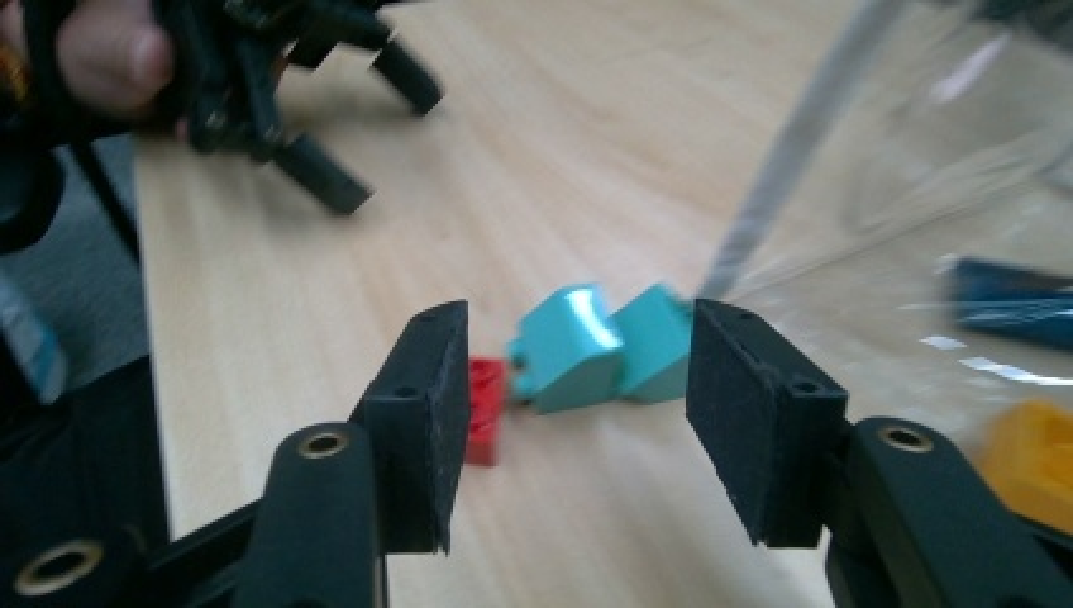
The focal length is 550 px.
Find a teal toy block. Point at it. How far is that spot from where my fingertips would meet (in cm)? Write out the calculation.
Where the fingertips would meet: at (579, 336), depth ≈ 11.2 cm
Teal toy block: at (565, 350), depth ≈ 18.4 cm
Forward = object depth − fingertip depth = 18.4 − 11.2 = 7.2 cm
Right of the fingertips ≈ 0.1 cm
Down from the fingertips ≈ 0.9 cm
Straight-line distance = √(forward² + right² + down²) = √(7.2² + 0.1² + 0.9²) = 7.3 cm
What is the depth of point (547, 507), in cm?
17.7
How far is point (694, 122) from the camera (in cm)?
32.7
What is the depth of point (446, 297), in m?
0.234
